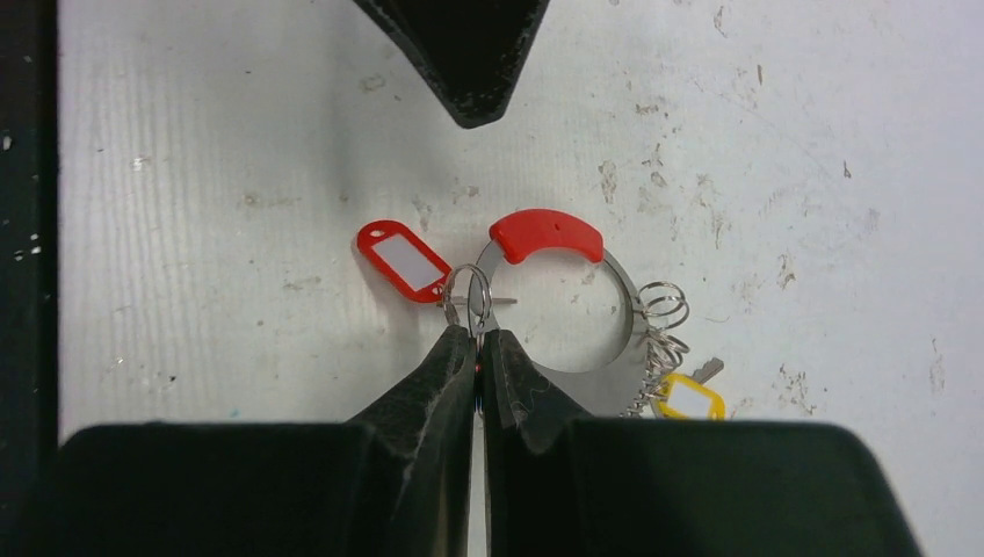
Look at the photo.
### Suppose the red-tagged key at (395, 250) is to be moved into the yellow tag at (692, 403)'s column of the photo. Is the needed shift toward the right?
yes

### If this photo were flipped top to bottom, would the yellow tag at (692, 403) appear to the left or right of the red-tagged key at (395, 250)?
right

